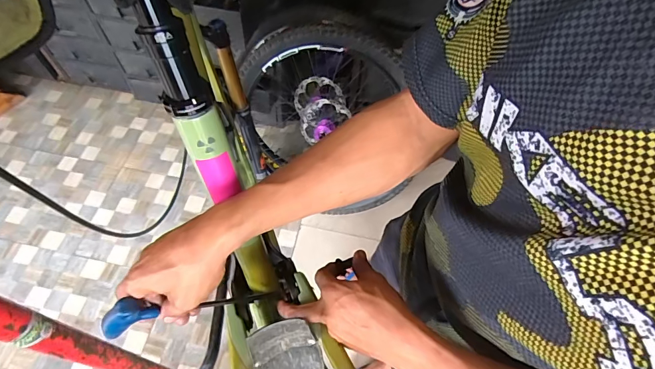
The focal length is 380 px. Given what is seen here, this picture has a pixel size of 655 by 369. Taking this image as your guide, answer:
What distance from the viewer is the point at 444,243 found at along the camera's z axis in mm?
379

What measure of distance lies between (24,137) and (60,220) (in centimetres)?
54.8

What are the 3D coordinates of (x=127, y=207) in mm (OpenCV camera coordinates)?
(-811, 93, 1542)

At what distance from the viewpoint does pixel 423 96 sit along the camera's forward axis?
358 millimetres

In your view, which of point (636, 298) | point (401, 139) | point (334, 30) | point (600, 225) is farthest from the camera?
point (334, 30)

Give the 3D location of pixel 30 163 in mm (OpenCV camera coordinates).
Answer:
(-1281, -90, 1634)

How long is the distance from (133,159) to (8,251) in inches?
21.82

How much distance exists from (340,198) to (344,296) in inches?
4.10

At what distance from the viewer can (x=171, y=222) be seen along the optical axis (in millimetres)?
1533

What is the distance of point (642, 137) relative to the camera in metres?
0.183

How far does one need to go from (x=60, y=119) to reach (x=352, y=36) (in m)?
1.469

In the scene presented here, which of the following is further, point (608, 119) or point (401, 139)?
point (401, 139)

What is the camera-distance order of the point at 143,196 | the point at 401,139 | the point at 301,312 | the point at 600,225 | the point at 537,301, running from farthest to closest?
the point at 143,196 > the point at 301,312 > the point at 401,139 > the point at 537,301 > the point at 600,225

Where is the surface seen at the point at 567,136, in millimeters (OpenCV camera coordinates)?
(137, -27, 220)

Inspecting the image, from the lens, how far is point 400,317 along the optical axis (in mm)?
372

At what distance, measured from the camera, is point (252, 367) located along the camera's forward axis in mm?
415

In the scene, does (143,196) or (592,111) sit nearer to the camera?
(592,111)

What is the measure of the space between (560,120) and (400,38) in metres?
1.097

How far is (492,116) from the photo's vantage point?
0.925 feet

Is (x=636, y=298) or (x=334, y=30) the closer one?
(x=636, y=298)

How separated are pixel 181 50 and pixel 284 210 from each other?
16.4cm

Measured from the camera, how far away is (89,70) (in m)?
1.793

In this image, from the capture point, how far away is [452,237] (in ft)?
1.188
